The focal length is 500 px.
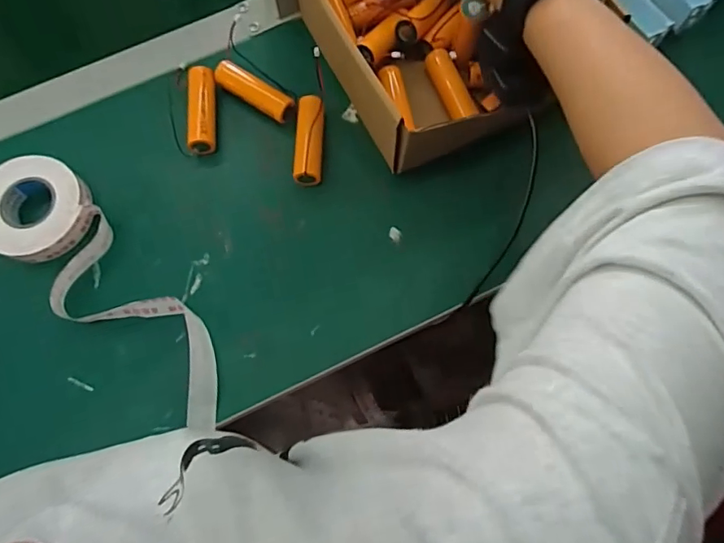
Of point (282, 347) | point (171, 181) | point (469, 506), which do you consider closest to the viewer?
point (469, 506)

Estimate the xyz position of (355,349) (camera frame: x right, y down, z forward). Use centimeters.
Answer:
(-0.5, 5.7, 36.8)

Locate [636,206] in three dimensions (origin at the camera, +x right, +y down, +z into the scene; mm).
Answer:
(120, -28, 220)

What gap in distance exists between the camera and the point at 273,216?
40.9cm

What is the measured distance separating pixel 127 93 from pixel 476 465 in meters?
0.43

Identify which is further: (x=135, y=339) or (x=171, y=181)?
(x=171, y=181)

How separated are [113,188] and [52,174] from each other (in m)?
0.04

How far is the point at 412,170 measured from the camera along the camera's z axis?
16.25 inches

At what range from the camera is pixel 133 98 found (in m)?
0.43

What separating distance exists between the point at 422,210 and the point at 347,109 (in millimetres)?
111

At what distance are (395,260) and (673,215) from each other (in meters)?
0.21

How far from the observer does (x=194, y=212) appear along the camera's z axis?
409mm

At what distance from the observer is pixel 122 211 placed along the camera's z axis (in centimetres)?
40.9

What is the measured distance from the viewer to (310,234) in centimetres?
40.4

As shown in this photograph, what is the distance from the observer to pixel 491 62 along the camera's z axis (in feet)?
1.15

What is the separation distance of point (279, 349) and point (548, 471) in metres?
0.27

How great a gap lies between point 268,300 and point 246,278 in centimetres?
2.5

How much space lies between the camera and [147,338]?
380 millimetres

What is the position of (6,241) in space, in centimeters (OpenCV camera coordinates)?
(-27.0, -2.3, 38.1)

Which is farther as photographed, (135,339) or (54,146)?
(54,146)

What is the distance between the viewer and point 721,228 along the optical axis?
20.0 cm

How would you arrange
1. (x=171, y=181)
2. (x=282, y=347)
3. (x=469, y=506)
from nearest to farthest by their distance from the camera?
(x=469, y=506) < (x=282, y=347) < (x=171, y=181)

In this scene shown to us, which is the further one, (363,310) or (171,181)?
(171,181)
